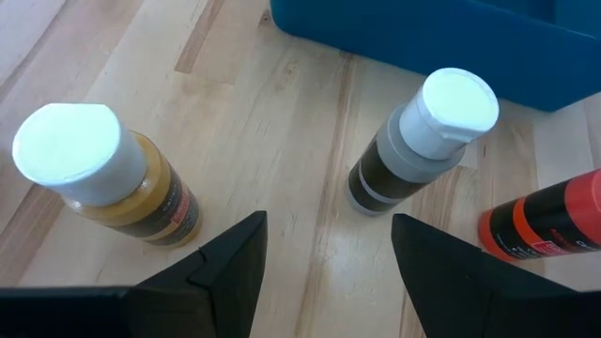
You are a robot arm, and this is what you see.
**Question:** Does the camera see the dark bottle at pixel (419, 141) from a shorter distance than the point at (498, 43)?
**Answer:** yes

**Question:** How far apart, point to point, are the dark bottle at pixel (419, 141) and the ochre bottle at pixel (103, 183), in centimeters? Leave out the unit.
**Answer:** 10.1

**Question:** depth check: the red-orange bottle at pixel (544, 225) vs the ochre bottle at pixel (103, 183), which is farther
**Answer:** red-orange bottle

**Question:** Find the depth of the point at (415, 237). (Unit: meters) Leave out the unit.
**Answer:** 0.088

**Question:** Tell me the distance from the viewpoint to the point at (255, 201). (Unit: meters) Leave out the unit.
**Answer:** 0.183

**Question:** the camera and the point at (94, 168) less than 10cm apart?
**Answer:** yes

